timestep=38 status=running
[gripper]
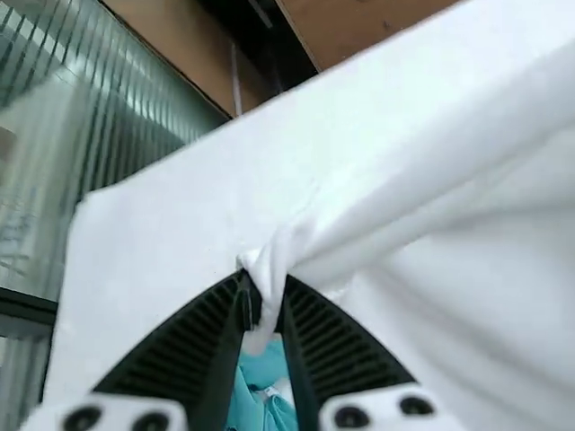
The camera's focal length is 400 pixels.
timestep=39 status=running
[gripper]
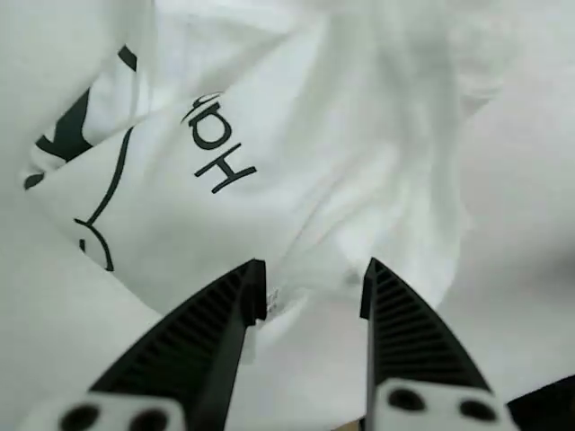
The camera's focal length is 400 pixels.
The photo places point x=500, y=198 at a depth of 19.4 centimeters.
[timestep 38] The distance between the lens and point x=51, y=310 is 57.3 centimeters.
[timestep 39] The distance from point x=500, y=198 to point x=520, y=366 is 11.7 centimeters.
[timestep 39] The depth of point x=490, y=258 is 20.9 centimeters.
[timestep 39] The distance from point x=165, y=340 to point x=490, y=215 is 16.5 centimeters.
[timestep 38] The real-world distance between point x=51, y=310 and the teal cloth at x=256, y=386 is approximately 37.3 centimeters.
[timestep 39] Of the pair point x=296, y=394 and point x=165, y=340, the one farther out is point x=296, y=394.
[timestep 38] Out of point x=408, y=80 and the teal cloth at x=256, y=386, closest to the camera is the teal cloth at x=256, y=386.
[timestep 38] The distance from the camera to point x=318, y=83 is 53.7 centimeters.
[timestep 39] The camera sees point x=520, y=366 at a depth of 24.3 centimeters.
